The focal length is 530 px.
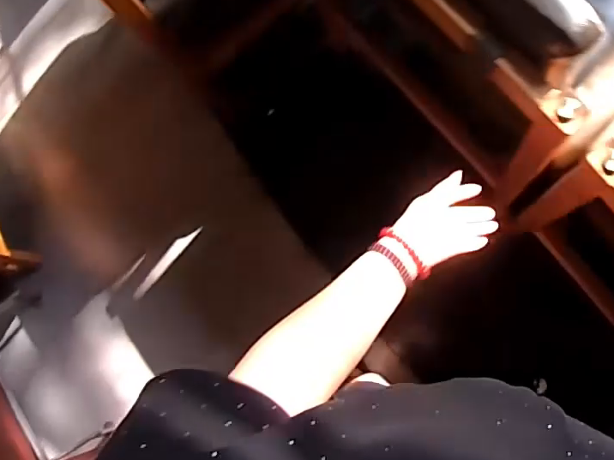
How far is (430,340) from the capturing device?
4.708ft

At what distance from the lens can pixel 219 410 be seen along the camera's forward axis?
0.330m

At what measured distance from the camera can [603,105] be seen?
689mm

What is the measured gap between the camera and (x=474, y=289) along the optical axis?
124.8 centimetres

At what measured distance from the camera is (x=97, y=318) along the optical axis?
1541mm

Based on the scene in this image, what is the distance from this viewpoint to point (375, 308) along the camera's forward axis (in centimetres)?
49.5

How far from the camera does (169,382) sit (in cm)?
36.4

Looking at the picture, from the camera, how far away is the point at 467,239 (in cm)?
59.0
